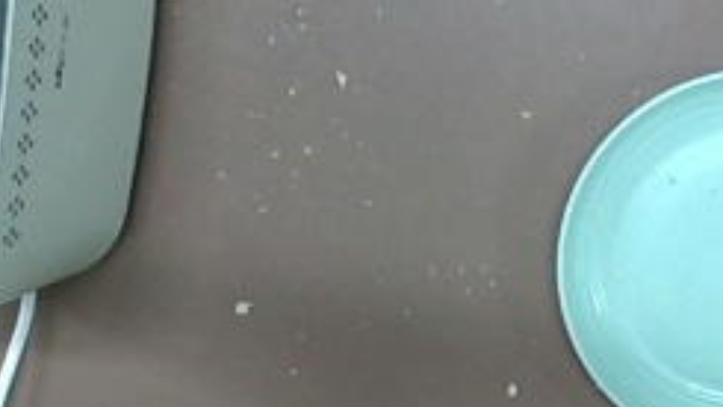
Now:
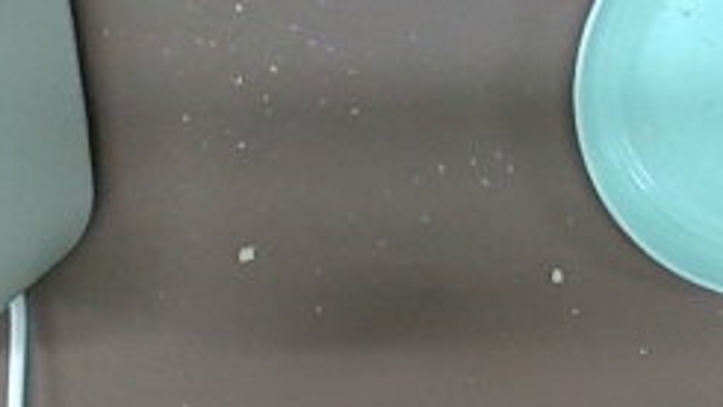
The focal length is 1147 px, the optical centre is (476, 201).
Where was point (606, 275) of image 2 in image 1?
[556, 399]
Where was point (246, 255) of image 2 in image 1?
[241, 308]
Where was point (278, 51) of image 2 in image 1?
[316, 136]
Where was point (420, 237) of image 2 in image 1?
[399, 327]
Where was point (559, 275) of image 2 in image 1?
[514, 389]
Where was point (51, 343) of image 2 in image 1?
[47, 349]
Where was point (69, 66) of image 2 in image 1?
[135, 106]
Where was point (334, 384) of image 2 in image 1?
out of view
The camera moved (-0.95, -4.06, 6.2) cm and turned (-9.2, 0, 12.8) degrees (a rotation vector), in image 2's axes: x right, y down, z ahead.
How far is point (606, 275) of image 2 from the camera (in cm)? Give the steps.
Match in image 1: (556, 399)
Lens distortion: small
Without the rotation = (556, 399) rotated by (9.2, 0, -12.8) degrees = (576, 192)
Parallax in y = 192 - 275 = -83 px
Pixels from centre = 192 - 201 = -9 px
Depth = (focal length * move down - pixels from centre * move ahead) / parallax = (1147 * (-4.06) - (-9) * 6.2) / (-83) = (-4656.82 - (-55.8)) / (-83) = -4601.02 / (-83) = 55.4 cm
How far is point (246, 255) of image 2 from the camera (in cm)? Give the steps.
Match in image 1: (241, 308)
Lens distortion: small
Without the rotation = (241, 308) rotated by (9.2, 0, -12.8) degrees = (251, 174)
Parallax in y = 174 - 255 = -81 px
Pixels from centre = 174 - 201 = -27 px
Depth = (focal length * move down - pixels from centre * move ahead) / parallax = (1147 * (-4.06) - (-27) * 6.2) / (-81) = (-4656.82 - (-167.4)) / (-81) = -4489.42 / (-81) = 55.4 cm
